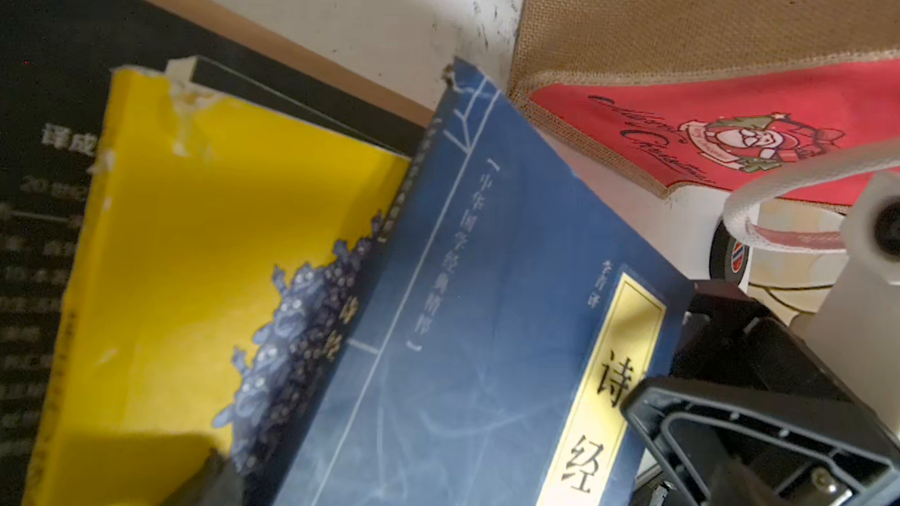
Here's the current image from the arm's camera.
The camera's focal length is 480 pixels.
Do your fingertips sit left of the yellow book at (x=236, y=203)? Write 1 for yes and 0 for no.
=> 0
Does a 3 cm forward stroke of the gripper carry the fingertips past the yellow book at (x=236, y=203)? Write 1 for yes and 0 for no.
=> 1
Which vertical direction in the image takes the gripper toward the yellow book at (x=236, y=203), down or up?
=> Up
